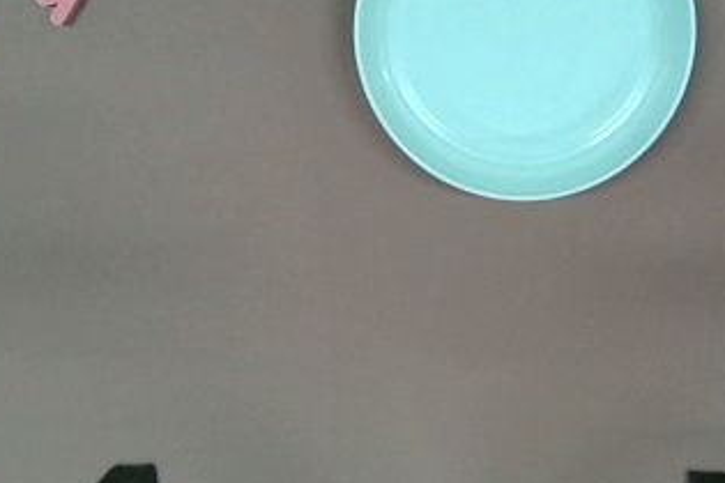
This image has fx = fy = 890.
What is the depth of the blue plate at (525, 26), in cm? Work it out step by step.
Actual size ≈ 19.7 cm
Edges: (355, 29), (693, 29)
Size in pixels = 693 - 355 = 338 px
Distance = focal length * actual size / size in pixels = 890 * 19.7 / 338 = 51.9 cm
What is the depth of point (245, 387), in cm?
61.6
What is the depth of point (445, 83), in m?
0.55
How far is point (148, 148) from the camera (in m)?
0.57
